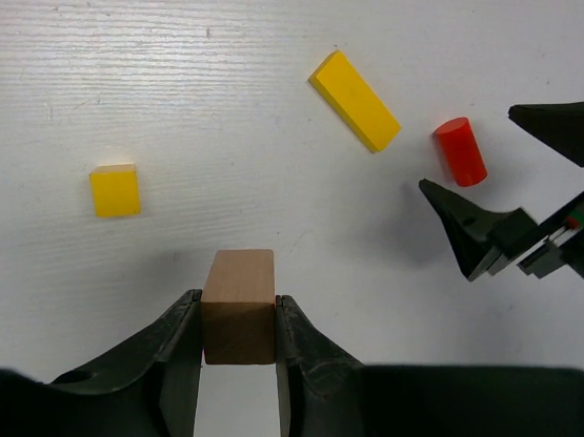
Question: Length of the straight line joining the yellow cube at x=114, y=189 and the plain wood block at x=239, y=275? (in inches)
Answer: 4.5 in

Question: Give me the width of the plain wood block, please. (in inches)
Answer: 0.9 in

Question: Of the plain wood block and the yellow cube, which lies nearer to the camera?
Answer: The plain wood block

